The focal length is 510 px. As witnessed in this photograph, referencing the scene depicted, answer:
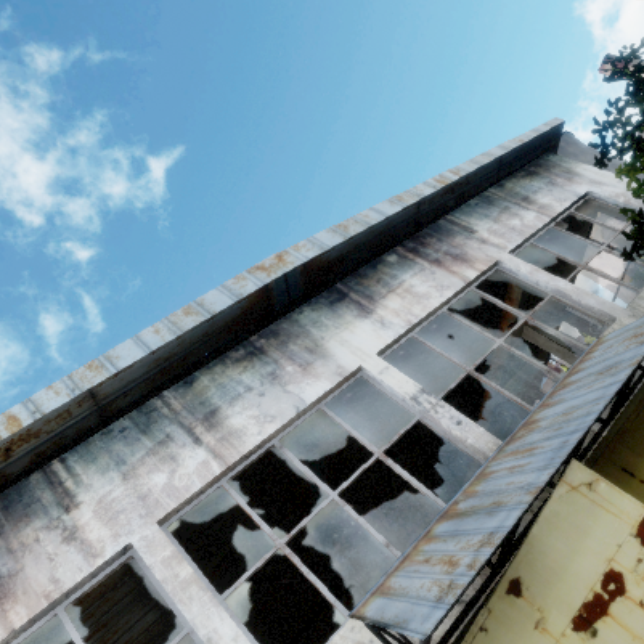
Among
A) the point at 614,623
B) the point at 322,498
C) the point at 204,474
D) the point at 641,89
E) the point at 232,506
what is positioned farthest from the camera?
the point at 322,498

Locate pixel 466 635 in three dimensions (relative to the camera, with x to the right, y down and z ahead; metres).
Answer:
(1.48, 3.19, 5.05)

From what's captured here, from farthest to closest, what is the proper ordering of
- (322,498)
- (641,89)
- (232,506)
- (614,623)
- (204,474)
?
(322,498)
(232,506)
(641,89)
(204,474)
(614,623)

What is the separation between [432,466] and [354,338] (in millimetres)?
13440

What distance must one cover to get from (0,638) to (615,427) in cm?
818

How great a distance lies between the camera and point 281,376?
855 centimetres

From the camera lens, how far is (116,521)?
22.9 feet

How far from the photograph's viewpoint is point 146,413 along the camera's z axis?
824cm

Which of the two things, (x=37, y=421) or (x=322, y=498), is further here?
(x=322, y=498)

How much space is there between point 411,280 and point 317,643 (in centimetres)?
1806

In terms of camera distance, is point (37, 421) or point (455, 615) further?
point (37, 421)

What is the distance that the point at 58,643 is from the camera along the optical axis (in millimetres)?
9861

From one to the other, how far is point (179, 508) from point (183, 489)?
0.25 metres

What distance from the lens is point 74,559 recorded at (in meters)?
6.65

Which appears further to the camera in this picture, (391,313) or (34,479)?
(391,313)

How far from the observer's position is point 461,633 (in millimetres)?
5493

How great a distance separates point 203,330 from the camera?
343 inches

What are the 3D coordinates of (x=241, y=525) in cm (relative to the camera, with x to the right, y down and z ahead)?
(-184, 486, 1250)

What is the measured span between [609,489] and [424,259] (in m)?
7.01

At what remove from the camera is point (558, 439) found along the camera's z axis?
5752 mm

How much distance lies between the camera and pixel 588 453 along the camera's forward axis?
6.96m

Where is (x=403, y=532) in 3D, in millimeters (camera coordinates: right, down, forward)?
(3699, 9286, 22290)

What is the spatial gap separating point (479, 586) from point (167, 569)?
147 inches
